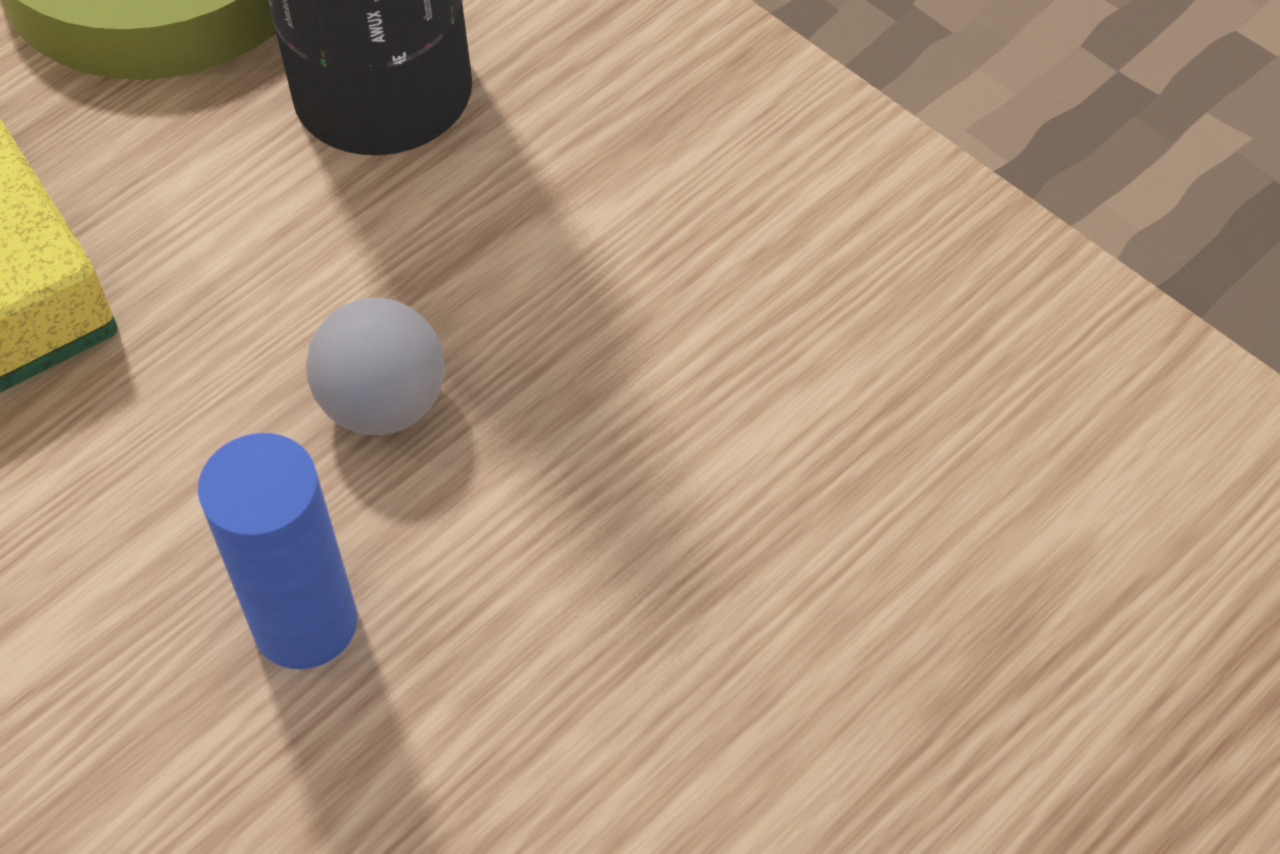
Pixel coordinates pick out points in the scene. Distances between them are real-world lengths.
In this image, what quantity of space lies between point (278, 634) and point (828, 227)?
21.8cm

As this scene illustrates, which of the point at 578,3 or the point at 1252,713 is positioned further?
the point at 578,3

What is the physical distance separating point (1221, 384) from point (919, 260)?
98 millimetres

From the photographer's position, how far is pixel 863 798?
0.536 metres

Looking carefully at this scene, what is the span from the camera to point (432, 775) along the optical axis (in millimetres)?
542

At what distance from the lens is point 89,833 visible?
534mm

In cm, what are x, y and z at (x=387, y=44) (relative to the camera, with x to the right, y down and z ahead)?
(-7.7, -11.6, 61.7)

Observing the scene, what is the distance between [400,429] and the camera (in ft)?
1.927

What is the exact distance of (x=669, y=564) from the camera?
0.575 metres

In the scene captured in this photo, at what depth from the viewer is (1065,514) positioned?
1.907 ft

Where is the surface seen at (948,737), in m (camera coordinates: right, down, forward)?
(0.083, 0.083, 0.545)

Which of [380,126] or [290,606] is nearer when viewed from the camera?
[290,606]

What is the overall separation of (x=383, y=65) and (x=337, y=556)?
0.170 m

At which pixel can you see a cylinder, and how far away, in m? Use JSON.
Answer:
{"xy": [279, 548], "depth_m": 0.504}

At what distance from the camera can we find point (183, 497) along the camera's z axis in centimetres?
59.0

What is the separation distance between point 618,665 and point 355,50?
206 mm

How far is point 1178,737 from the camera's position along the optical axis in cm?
54.4

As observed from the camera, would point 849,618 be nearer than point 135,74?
Yes
